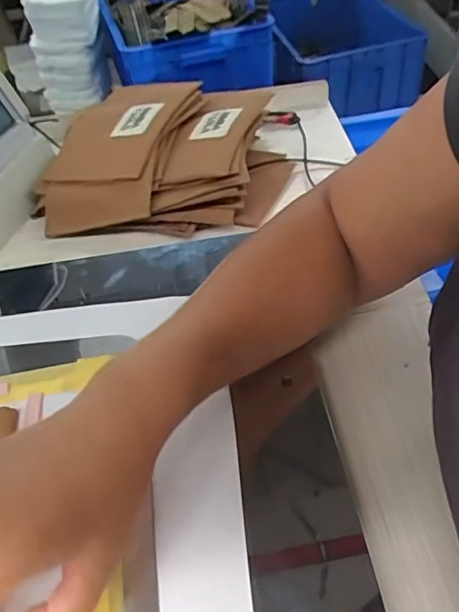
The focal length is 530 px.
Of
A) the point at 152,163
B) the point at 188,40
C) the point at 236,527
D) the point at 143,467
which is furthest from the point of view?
the point at 188,40

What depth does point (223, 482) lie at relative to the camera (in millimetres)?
325

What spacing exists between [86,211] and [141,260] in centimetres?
9.1

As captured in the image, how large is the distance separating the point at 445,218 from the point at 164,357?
0.179m

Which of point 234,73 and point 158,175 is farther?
point 234,73

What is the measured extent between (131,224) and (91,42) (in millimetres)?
1025

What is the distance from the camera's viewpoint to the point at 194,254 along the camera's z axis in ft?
1.535

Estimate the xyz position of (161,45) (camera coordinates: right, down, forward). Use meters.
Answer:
(-0.141, -0.552, 1.245)

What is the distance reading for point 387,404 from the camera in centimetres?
35.1

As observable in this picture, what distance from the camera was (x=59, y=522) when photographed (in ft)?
0.733

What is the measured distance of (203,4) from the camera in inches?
60.84

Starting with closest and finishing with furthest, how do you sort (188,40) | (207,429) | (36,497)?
(36,497)
(207,429)
(188,40)

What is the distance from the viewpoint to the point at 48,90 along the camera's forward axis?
1.415m

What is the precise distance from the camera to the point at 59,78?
1386 millimetres

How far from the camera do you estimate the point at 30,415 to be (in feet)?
1.228

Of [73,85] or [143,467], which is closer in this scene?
[143,467]

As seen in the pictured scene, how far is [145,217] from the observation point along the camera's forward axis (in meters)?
0.508

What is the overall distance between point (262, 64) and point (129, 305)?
1.146 m

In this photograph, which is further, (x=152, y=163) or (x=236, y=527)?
(x=152, y=163)

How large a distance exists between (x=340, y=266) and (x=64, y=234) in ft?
0.964

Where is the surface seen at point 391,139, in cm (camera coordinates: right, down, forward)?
(10.2, -10.3, 33.9)

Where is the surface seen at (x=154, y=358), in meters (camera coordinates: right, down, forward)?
(-0.040, 0.030, 0.290)
